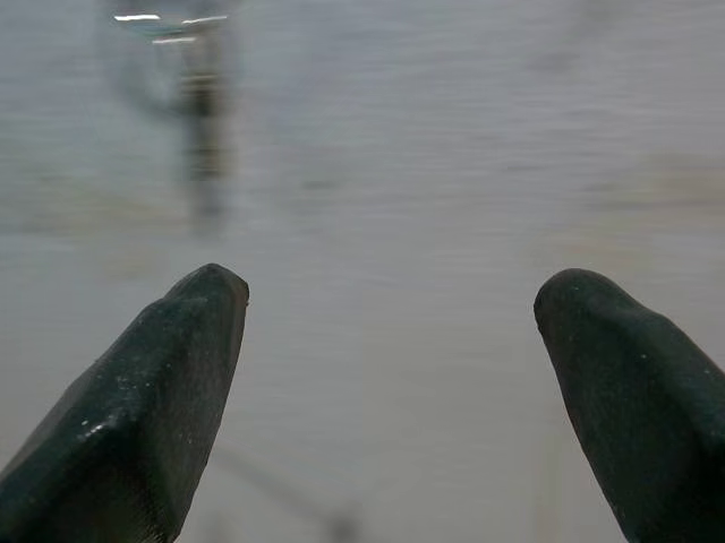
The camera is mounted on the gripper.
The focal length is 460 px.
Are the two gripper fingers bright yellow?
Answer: No, the gripper fingers are a dark, nearly black green.
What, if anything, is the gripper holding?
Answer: Nothing
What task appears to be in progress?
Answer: Unclear; the open gripper is moving over a pale surface
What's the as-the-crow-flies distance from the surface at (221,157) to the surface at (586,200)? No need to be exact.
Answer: 15 cm
